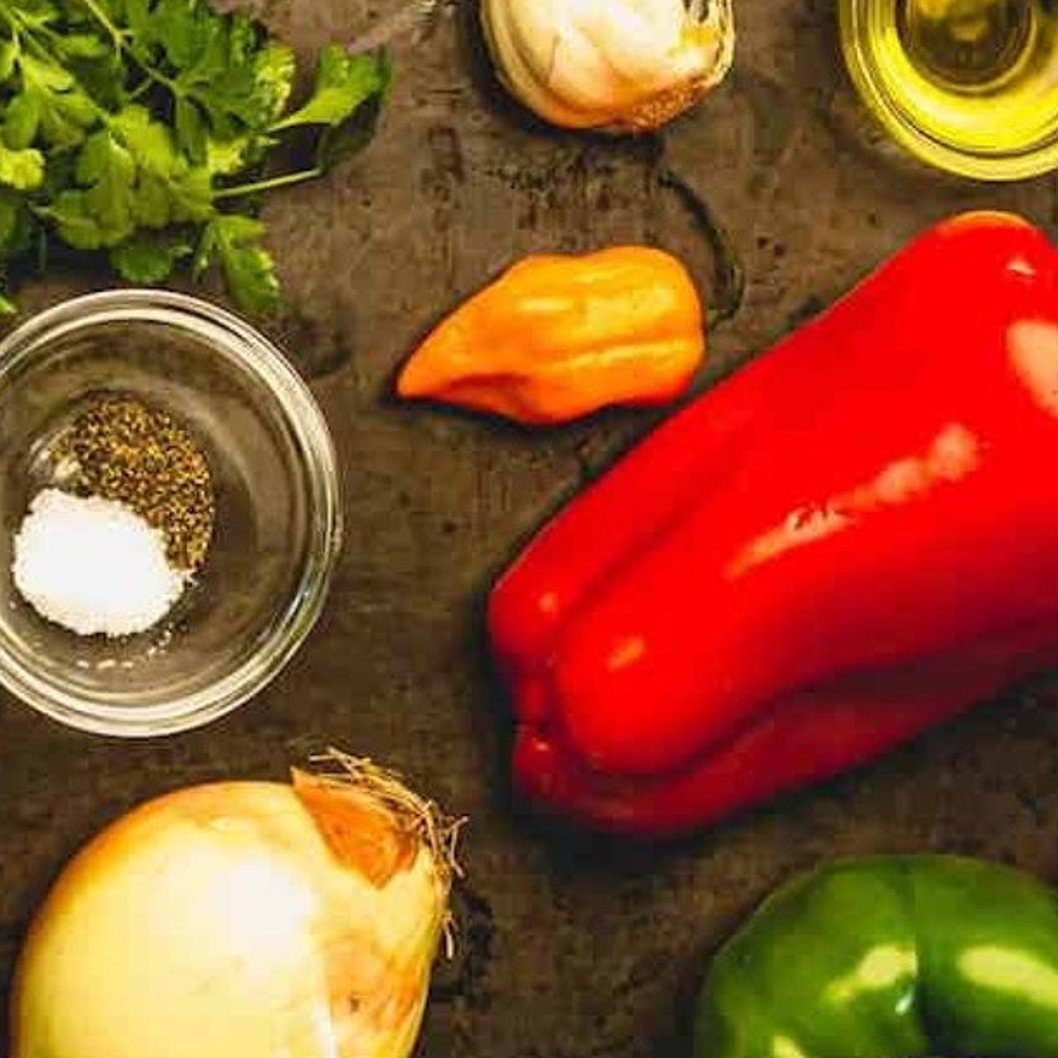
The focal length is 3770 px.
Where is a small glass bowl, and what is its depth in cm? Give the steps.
Location: (249, 509)
Endpoints: (118, 289), (163, 732)
Size in pixels = sqrt((163 - 118)^2 + (732 - 289)^2) = 445 px
True size ≈ 7.7 cm
Distance from the camera = focal length * true size / size in pixels = 3770 * 7.7 / 445 = 65.2 cm
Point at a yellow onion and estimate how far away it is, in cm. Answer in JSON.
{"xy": [218, 991], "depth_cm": 62.3}
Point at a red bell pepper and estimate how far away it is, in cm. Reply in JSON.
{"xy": [849, 540], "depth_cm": 62.1}
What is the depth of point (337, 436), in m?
0.65
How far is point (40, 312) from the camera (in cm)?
64.6
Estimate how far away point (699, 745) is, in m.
0.63
